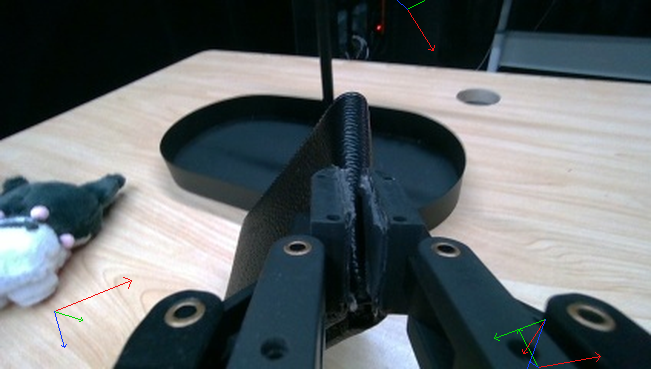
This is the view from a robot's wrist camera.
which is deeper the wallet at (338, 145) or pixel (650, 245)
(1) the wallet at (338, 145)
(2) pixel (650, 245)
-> 2
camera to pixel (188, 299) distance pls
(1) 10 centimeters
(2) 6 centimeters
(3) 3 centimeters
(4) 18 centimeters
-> 2
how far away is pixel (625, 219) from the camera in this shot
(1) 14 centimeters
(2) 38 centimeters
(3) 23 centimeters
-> 3
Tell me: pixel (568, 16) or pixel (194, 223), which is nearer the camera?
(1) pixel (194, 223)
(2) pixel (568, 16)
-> 1
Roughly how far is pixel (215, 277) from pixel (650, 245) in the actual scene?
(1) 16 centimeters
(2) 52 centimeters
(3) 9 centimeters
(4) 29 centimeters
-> 4
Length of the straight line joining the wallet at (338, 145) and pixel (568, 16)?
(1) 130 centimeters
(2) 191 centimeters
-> 2
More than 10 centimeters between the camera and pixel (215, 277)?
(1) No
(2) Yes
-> 2
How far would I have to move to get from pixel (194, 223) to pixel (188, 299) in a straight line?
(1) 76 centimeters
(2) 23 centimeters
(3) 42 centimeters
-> 2
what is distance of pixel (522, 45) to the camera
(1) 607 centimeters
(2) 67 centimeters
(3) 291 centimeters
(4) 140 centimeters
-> 4
